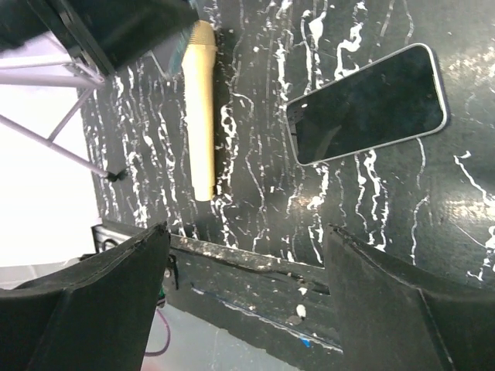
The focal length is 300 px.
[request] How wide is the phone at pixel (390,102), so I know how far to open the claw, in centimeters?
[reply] roughly 6.9 centimeters
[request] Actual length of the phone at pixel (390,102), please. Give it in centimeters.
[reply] It comes to about 14.6 centimeters.
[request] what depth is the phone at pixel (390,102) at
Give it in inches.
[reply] I'd say 10.0 inches.
